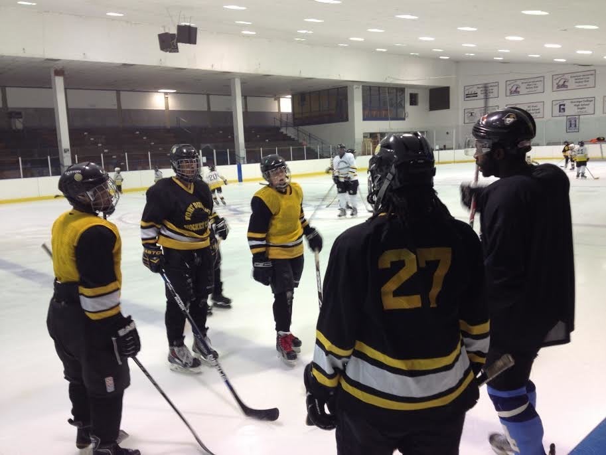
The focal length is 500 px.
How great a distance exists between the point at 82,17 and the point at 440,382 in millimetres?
17034

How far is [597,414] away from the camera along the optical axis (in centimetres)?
238

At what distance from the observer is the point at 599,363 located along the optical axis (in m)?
2.96

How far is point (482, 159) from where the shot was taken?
176 centimetres

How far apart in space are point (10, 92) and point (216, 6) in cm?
1422

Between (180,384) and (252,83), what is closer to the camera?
(180,384)

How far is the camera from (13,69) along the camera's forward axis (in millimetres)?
17516

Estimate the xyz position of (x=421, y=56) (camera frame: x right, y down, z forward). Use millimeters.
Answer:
(5901, -8553, 25047)

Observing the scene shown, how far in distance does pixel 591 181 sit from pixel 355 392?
49.0 feet

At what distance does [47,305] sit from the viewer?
454cm

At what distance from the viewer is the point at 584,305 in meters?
4.00

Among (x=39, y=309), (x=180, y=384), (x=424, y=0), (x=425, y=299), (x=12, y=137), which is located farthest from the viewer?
(x=12, y=137)

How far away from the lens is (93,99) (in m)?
24.6

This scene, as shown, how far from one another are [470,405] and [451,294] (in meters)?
0.30

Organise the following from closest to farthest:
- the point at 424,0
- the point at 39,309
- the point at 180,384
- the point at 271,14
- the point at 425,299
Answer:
the point at 425,299
the point at 180,384
the point at 39,309
the point at 424,0
the point at 271,14

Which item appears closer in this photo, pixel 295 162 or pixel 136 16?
pixel 136 16

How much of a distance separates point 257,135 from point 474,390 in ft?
87.0

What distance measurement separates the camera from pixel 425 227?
46.3 inches

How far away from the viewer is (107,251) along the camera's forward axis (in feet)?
6.04

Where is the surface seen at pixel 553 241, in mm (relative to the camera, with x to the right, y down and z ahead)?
(819, 46, 1641)

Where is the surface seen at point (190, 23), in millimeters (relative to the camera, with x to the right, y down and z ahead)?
(-3270, -5905, 14531)

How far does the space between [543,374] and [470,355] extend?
1807 mm

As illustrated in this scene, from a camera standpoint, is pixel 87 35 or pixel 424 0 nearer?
pixel 424 0
